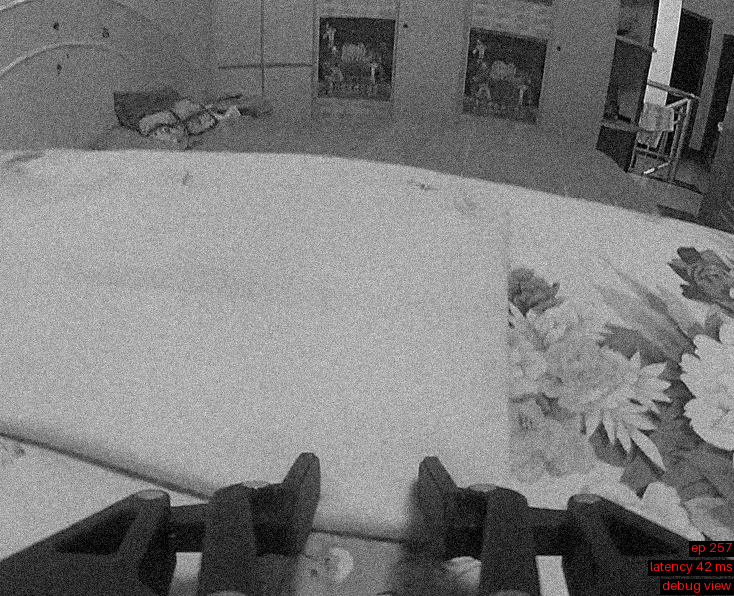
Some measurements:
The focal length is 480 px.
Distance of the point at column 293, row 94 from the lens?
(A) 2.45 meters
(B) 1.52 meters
A
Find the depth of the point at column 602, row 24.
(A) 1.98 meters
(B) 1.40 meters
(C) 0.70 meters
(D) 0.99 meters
A
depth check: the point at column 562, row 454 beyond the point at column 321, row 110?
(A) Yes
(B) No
B
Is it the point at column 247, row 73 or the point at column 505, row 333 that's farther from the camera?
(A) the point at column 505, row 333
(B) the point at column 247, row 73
B
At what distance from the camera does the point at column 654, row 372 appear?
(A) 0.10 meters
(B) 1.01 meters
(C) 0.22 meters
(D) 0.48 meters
C
